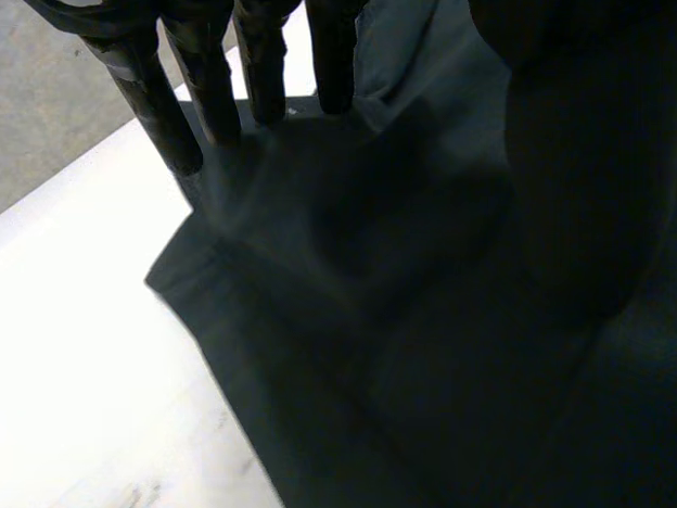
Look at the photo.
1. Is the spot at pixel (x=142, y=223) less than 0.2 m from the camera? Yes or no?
No.
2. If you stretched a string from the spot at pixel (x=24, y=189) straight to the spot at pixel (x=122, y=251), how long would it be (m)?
0.314
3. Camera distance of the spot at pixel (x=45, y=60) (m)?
0.537
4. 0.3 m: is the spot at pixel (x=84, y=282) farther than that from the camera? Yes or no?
Yes.
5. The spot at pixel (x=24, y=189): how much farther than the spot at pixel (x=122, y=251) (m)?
0.192
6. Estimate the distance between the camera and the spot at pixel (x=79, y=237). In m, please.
0.428
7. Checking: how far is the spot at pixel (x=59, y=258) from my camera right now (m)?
0.415
